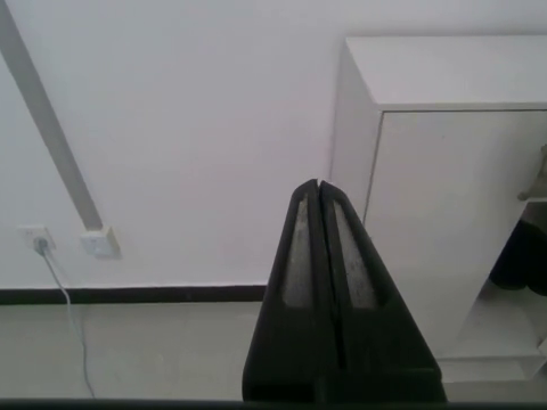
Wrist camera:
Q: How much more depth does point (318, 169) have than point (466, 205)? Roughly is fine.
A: About 29 centimeters.
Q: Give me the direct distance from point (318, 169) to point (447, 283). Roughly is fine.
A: About 34 centimeters.
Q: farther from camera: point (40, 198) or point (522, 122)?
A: Point (40, 198).
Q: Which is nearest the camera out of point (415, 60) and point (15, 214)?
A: Point (415, 60).
